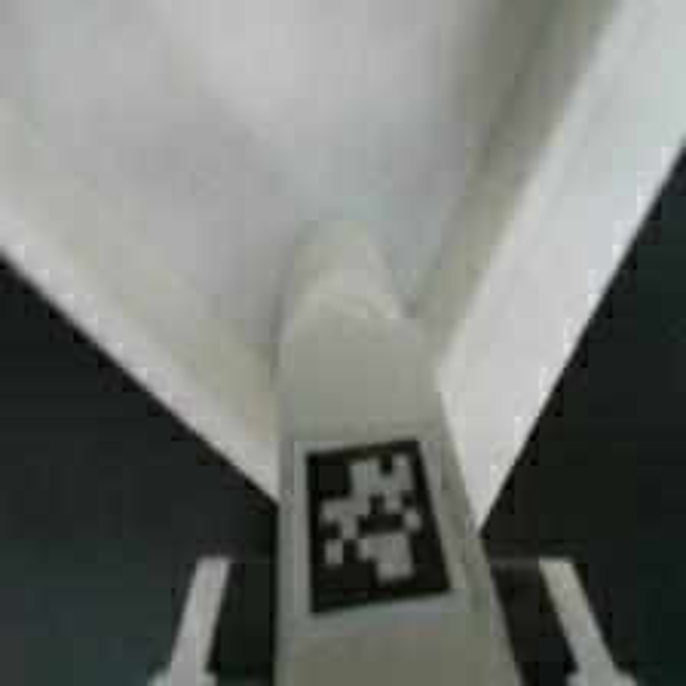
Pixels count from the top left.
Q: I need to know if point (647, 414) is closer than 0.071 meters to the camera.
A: No.
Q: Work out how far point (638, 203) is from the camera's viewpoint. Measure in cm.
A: Point (638, 203) sits about 11.5 centimeters away.
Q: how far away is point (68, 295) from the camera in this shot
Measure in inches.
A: It's about 4.3 inches away.
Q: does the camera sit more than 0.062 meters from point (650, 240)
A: Yes.
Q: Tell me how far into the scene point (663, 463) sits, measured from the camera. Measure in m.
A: It's 0.170 meters away.
